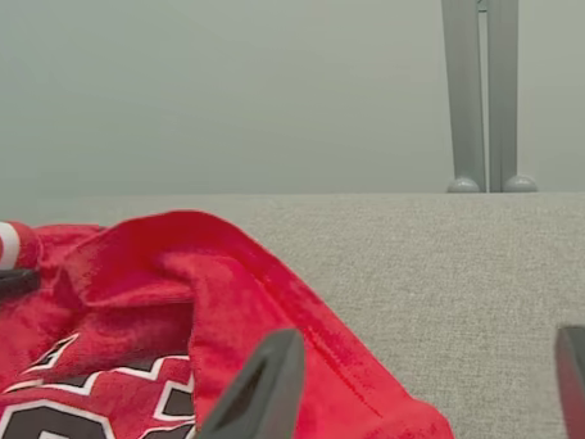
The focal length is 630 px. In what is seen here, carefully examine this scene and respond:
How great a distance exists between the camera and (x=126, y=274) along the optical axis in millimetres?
300

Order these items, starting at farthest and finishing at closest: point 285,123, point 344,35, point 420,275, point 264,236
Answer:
point 285,123 > point 344,35 > point 264,236 > point 420,275

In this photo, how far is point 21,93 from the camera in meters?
0.882

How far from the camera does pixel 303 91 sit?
0.751m

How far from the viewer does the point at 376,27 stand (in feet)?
2.259

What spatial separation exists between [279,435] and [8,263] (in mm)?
277

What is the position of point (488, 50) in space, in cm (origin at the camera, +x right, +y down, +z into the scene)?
(20.6, -17.8, 66.4)

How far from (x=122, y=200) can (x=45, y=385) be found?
10.99 inches

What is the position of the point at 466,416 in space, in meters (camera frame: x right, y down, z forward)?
(0.071, 0.081, 0.246)

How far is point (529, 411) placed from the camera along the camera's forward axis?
24.1cm

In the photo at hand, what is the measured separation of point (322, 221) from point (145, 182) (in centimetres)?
50.3

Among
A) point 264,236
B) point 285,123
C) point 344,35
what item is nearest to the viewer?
point 264,236

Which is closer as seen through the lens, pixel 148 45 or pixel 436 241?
pixel 436 241

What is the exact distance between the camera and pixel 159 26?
772 mm

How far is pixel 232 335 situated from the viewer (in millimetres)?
271

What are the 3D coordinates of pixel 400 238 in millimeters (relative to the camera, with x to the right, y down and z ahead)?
(67, 11, 388)

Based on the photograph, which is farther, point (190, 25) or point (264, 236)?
point (190, 25)

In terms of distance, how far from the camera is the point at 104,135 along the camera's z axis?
87.3 cm

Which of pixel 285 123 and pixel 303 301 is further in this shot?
pixel 285 123

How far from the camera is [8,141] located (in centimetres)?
92.9

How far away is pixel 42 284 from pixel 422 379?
190 mm

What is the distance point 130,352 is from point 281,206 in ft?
0.675

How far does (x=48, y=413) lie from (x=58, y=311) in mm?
63
